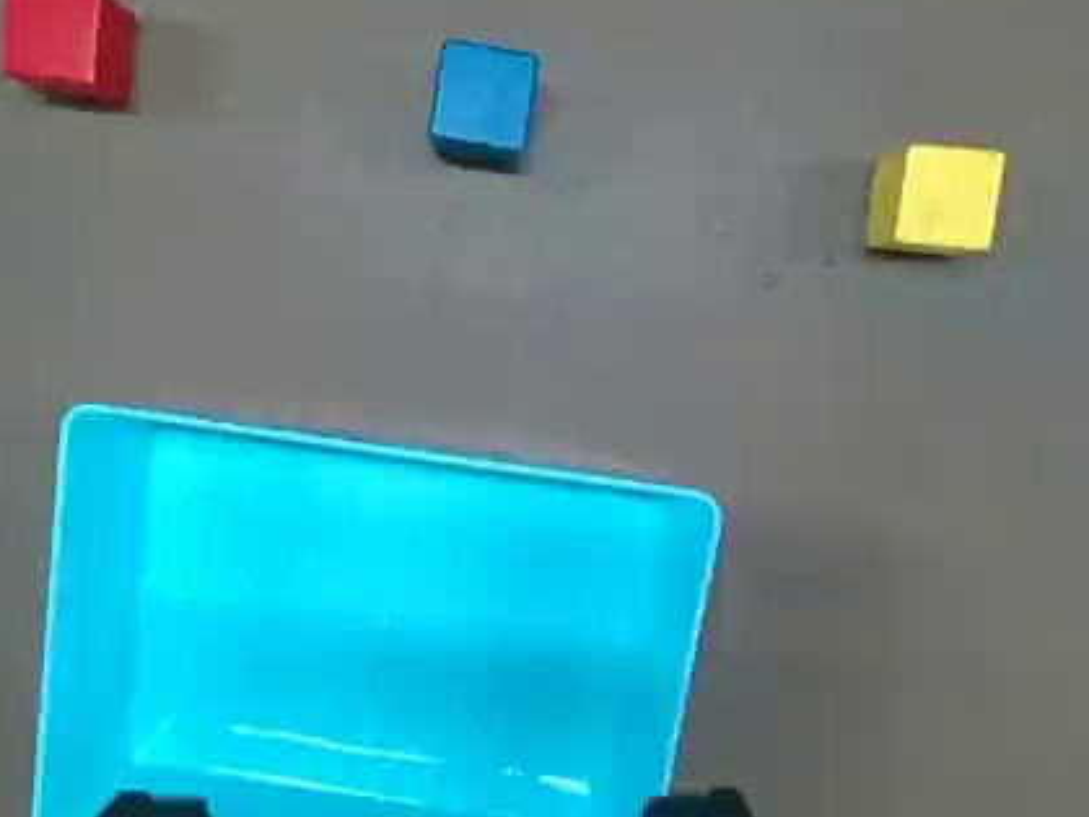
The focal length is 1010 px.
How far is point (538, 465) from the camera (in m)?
0.575
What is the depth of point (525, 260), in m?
0.557
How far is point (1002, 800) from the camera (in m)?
0.604
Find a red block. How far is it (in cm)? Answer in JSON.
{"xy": [68, 37], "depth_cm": 50.1}
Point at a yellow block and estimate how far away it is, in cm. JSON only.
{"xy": [937, 201], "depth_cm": 50.2}
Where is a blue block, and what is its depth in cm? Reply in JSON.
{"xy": [480, 99], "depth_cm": 49.7}
